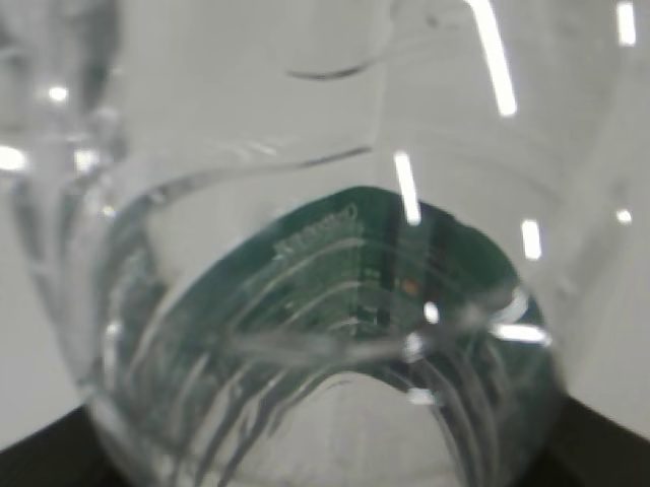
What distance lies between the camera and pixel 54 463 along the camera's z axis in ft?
0.208

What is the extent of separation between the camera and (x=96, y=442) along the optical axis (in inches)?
2.71

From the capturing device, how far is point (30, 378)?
34.7cm

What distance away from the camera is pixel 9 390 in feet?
1.130

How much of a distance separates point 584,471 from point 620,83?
356mm

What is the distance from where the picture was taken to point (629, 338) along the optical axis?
287 mm

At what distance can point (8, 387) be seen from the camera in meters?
0.344

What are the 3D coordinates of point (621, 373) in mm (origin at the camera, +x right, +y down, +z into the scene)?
(165, 83, 282)

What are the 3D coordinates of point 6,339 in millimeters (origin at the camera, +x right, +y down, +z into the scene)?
(-219, 78, 343)

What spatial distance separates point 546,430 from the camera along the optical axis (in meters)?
0.071

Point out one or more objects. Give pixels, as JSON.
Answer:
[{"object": "water bottle", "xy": [335, 386]}]

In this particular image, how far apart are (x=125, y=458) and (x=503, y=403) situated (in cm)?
5.6

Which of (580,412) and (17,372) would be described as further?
(17,372)

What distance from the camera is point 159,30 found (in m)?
0.321

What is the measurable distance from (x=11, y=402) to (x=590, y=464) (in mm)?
389
